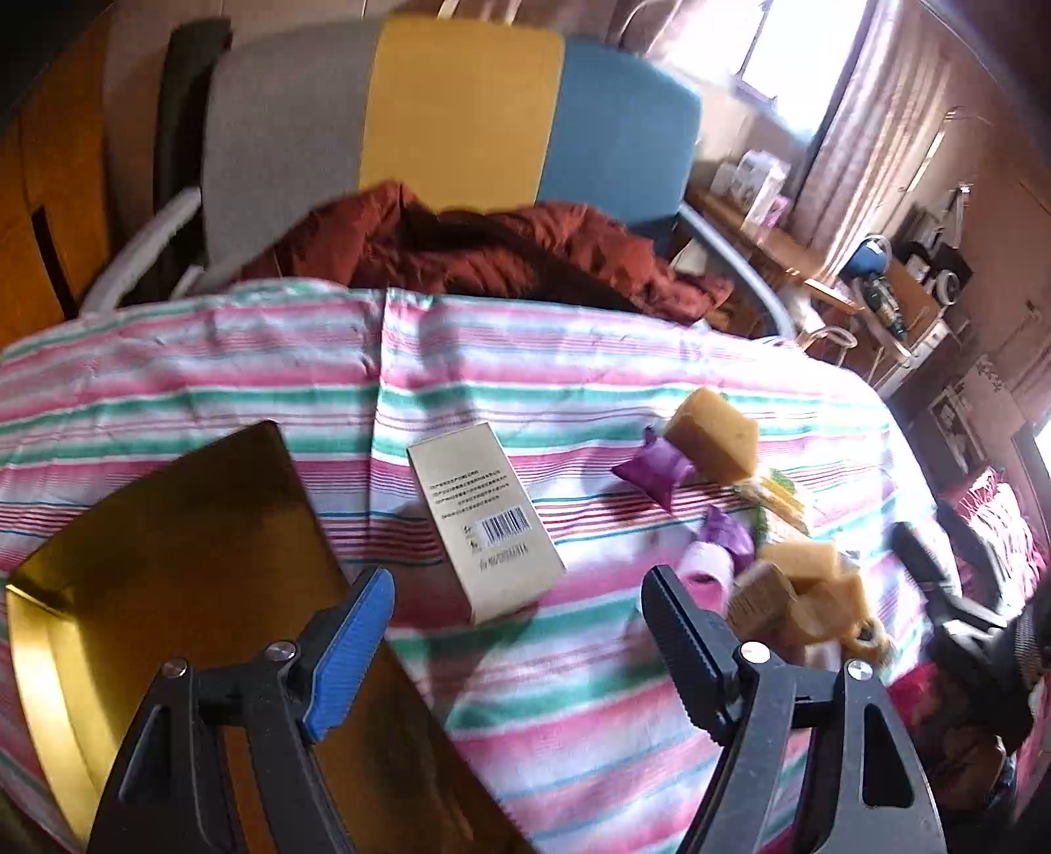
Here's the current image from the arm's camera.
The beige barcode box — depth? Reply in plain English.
20.0 cm.
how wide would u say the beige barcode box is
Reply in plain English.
Best guess: 5.0 cm.
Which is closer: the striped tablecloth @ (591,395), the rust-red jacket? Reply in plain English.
The striped tablecloth is closer.
